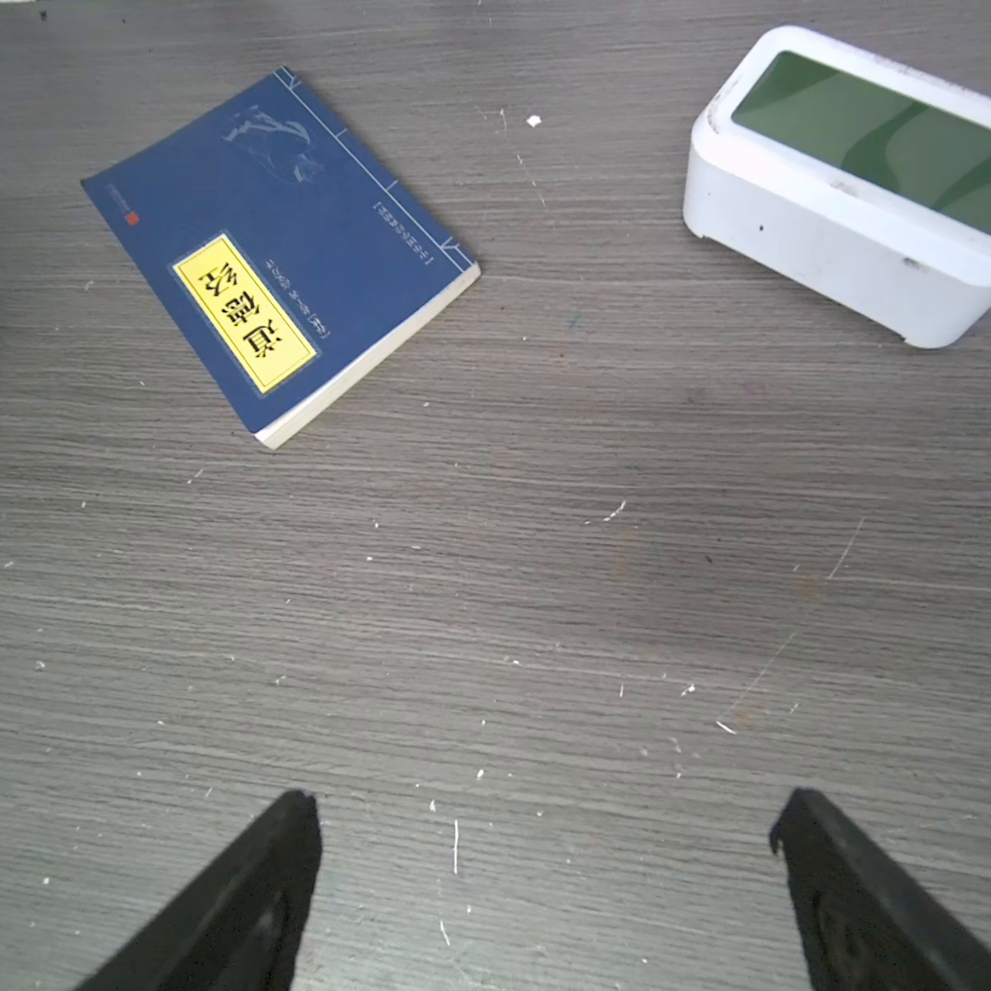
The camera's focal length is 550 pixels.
Is the gripper's horizontal pixel coordinate smaller or larger than the blue book's, when x is measured from the right edge of the camera image?
Answer:
smaller
Splitting the image down the middle and listing items per half, on which half's list, left or right, does the blue book not appear?
Answer:
right
To lose sight of the white digital clock as quickly as possible by panning, which way should the camera go, right or left?
Answer:
left
